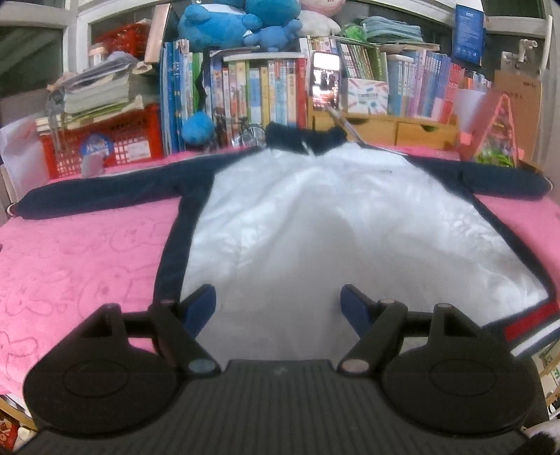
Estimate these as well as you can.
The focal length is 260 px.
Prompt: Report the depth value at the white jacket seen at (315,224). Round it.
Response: 29 cm

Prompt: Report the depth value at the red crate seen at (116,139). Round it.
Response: 52 cm

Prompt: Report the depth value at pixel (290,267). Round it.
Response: 22 cm

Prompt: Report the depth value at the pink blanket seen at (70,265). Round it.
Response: 23 cm

